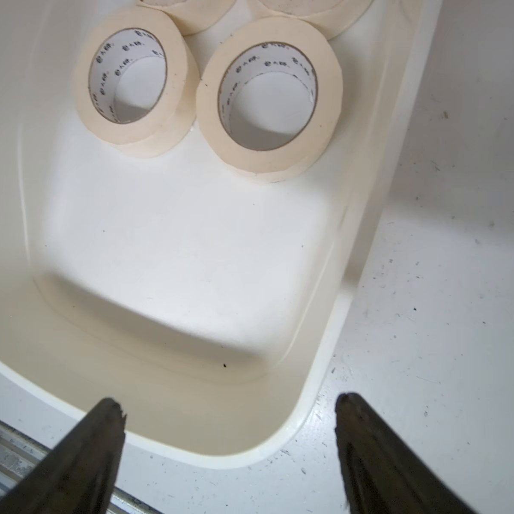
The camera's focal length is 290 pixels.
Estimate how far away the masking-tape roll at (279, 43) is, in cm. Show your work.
Real size ≈ 11.6 cm
Edge pixels: (203, 73), (337, 120)
Apparent size = sqrt((337 - 203)^2 + (120 - 73)^2) = 142 px
Depth = focal length * real size / apparent size = 290 * 11.6 / 142 = 23.7 cm
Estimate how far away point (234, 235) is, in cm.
27.4
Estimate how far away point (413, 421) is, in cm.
24.3
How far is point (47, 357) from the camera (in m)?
0.258
